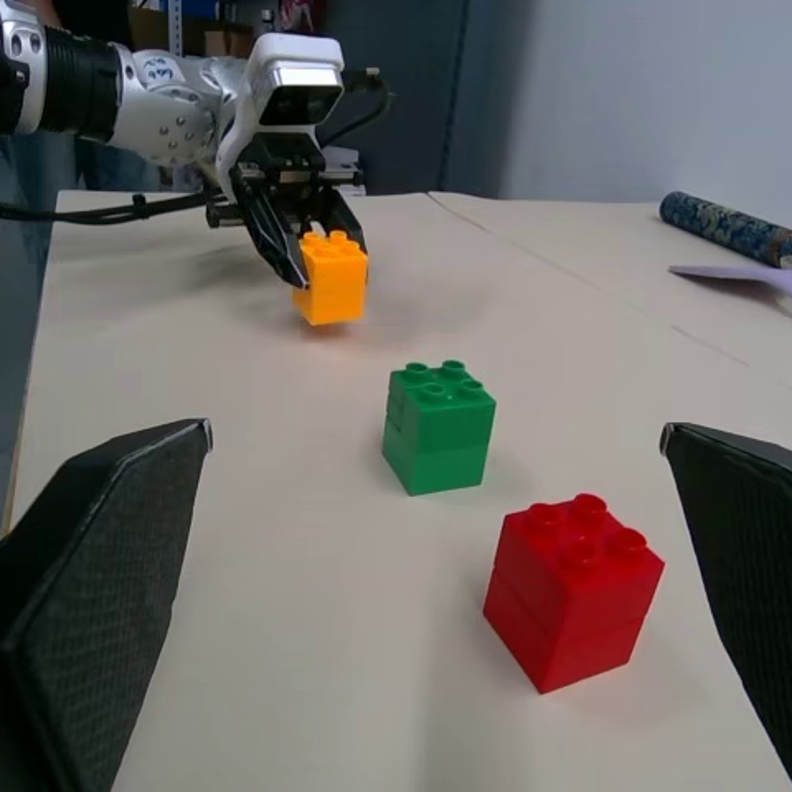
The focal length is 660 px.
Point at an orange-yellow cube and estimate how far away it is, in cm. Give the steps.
Position in the image: (337, 264)
Edge pixels: (326, 323), (334, 231)
Size in pixels = √((334 - 326)² + (323 - 231)²) = 92 px
True size ≈ 5.0 cm
Distance = focal length · true size / size in pixels = 660 · 5.0 / 92 = 35.9 cm
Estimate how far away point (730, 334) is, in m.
0.449
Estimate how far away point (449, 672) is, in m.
0.176
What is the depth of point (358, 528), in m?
0.225
